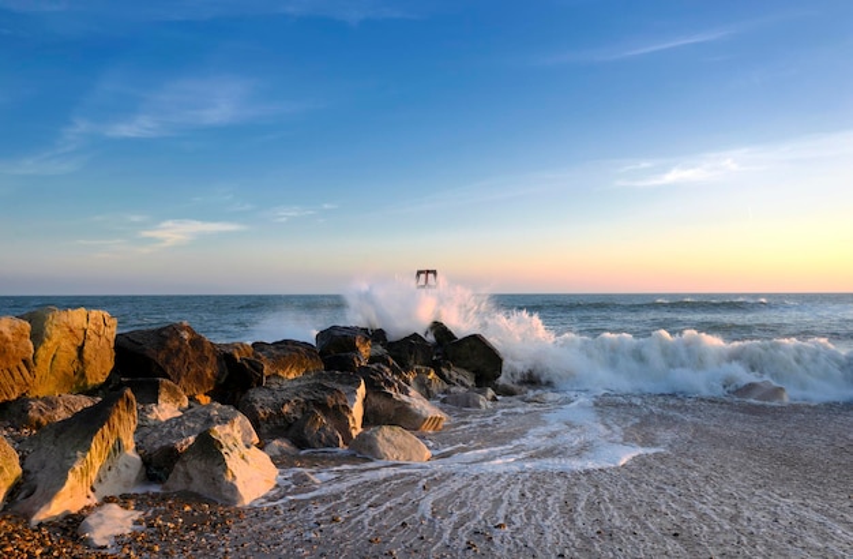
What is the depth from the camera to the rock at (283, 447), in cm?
633.8
